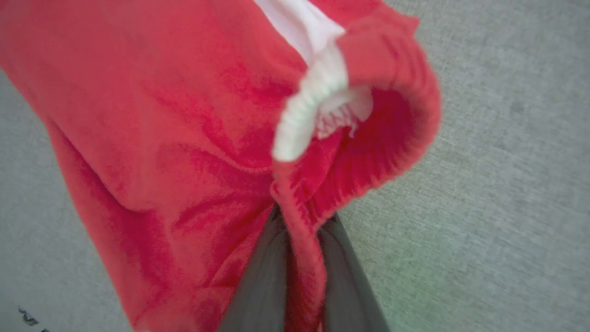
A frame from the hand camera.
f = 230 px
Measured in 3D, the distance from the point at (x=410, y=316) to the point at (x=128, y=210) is 137mm.
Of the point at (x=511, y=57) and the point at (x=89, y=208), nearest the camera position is the point at (x=511, y=57).
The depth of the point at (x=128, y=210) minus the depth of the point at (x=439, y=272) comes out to 20mm.
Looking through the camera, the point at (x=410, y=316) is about 92mm away.
